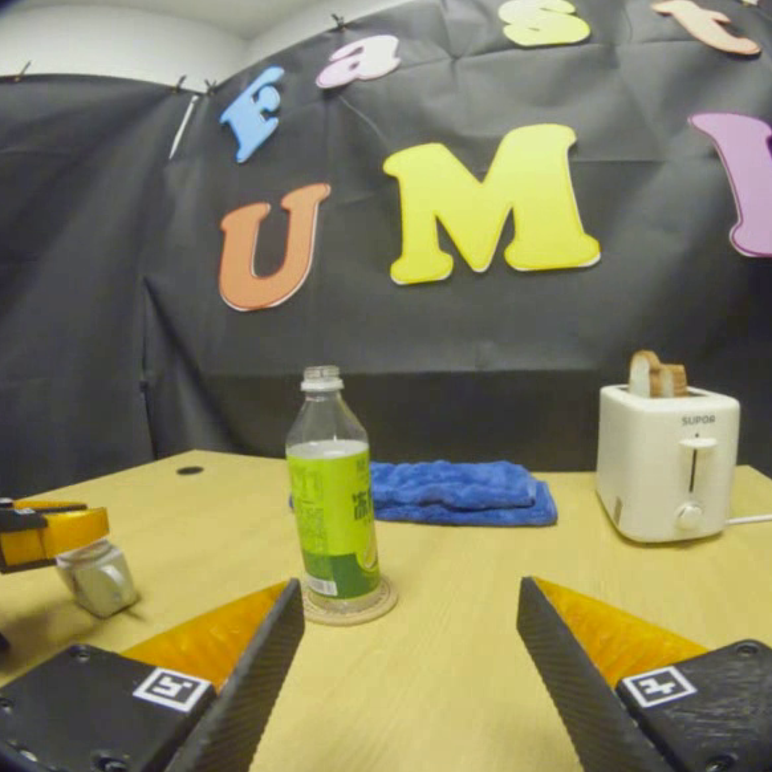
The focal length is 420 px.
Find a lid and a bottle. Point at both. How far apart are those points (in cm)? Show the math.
Lid: at (322, 381), depth ≈ 29.5 cm
Bottle: at (329, 438), depth ≈ 28.5 cm
Offset across the image ≈ 4.5 cm
Depth offset = 29.5 - 28.5 = 1.0 cm
Straight-line distance = √(offset across the image² + depth offset²) = √(4.5² + 1.0²) = 4.6 cm
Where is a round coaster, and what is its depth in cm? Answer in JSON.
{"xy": [382, 606], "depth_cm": 30.2}
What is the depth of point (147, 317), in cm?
103.8
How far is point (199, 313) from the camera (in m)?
0.967
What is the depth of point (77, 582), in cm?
22.3
